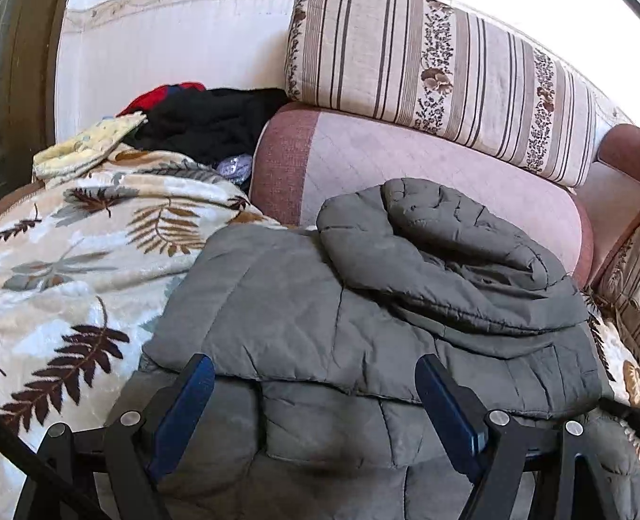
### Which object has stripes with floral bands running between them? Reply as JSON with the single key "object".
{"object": "cushion"}

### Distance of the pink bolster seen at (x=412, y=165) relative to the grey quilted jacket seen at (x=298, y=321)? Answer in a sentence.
A string stretched from the grey quilted jacket seen at (x=298, y=321) to the pink bolster seen at (x=412, y=165) would measure 39.1cm.

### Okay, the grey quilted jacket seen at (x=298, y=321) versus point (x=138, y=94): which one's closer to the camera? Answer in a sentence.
The nearer to the camera, of the grey quilted jacket seen at (x=298, y=321) and point (x=138, y=94), is the grey quilted jacket seen at (x=298, y=321).

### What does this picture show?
Two dark gripper jaws with blue pads face a grey quilted garment lying in front of cushions, a leaf-patterned fabric and a small pile of clothes.

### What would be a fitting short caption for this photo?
Robot grippers facing a cluttered sofa

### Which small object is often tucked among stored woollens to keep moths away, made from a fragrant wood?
A cedar block or ball

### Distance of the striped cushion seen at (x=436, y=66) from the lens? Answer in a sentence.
From the lens, the striped cushion seen at (x=436, y=66) is about 42.2cm away.

